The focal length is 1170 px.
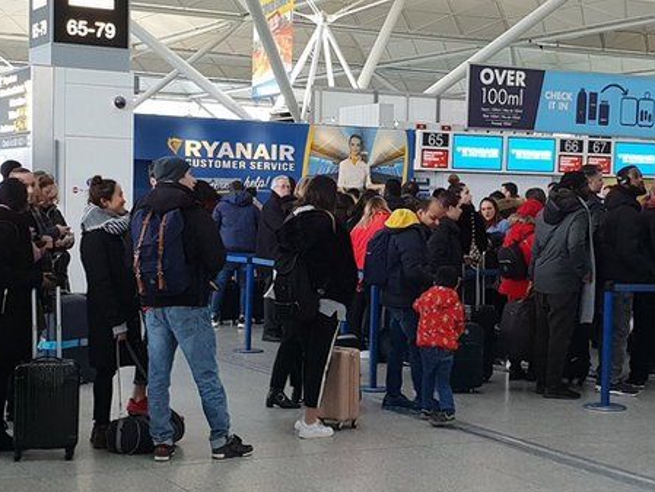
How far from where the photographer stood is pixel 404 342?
8.72 meters

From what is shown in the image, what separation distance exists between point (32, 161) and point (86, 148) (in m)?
0.61

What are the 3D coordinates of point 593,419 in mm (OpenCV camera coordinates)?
(1843, 1214, 8285)

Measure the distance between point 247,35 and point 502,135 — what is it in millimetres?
19191

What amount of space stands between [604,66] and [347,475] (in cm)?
3578

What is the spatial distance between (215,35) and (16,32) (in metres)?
5.76

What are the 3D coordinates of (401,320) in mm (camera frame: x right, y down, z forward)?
(512, 518, 8158)

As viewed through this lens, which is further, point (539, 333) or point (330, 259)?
point (539, 333)

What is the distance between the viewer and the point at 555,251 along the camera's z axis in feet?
29.5

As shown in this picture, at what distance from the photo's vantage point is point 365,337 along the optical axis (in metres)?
11.0

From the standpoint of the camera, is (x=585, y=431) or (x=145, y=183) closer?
(x=585, y=431)

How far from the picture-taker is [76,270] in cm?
1252

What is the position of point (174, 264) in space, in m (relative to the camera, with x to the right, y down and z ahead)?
(-0.81, 0.10, 6.11)

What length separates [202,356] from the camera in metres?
6.25

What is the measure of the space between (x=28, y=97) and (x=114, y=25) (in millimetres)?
1238

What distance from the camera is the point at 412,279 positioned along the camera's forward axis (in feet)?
25.9

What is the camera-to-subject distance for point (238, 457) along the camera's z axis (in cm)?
654

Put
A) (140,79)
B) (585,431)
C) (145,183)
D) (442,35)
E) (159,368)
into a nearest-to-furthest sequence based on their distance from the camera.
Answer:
1. (159,368)
2. (585,431)
3. (145,183)
4. (442,35)
5. (140,79)

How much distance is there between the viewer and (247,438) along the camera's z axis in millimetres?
7090

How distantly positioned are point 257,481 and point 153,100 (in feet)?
141

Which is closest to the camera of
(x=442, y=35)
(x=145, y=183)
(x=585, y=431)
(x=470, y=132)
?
(x=585, y=431)

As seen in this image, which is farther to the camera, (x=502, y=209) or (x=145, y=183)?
(x=145, y=183)

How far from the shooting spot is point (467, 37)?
3270cm
